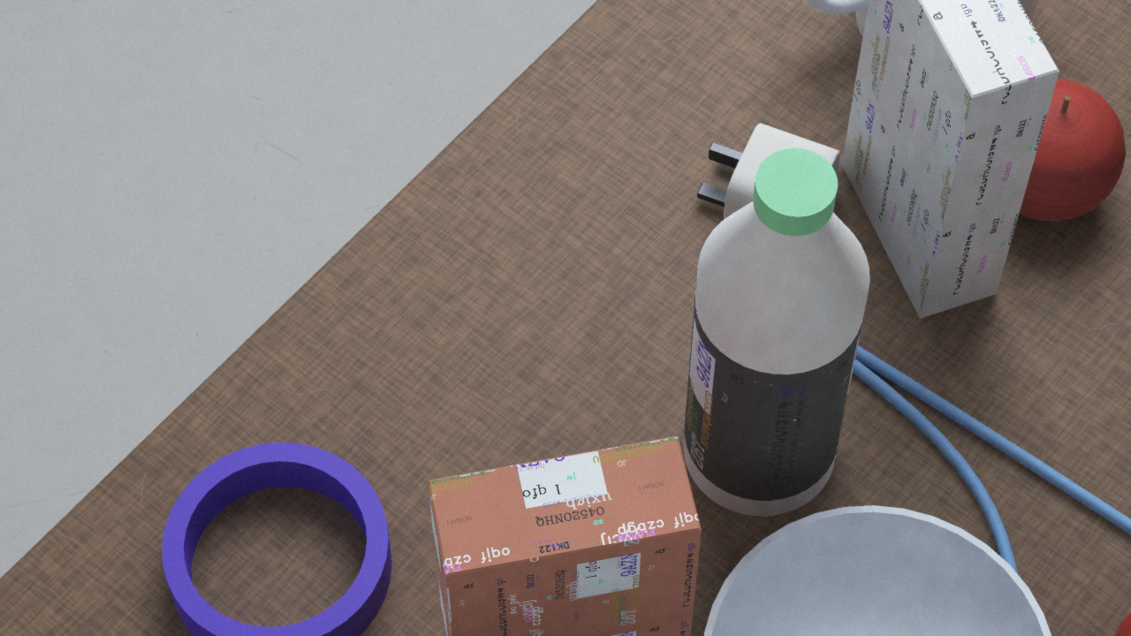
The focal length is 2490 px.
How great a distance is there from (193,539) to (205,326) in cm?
116.8

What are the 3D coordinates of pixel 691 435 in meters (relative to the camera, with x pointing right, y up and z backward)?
(0.053, -0.049, -1.049)

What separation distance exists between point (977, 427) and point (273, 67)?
1.376 metres

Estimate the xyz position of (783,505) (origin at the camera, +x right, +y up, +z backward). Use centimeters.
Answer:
(9.3, -8.0, -105.9)

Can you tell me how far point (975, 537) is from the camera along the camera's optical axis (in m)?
1.012

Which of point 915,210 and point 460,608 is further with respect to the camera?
point 915,210

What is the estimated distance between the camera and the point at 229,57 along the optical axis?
2.354 m

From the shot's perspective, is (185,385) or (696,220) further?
(185,385)

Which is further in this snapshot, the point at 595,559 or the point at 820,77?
the point at 820,77

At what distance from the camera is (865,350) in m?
1.102

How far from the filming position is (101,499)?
107.0 cm

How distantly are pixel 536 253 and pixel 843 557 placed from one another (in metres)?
0.208

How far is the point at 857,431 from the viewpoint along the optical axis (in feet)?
3.564

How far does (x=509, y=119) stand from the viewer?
3.843 ft

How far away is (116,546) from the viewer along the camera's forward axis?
105.9cm

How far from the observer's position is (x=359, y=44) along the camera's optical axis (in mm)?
2362

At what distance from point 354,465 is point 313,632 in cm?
9.2
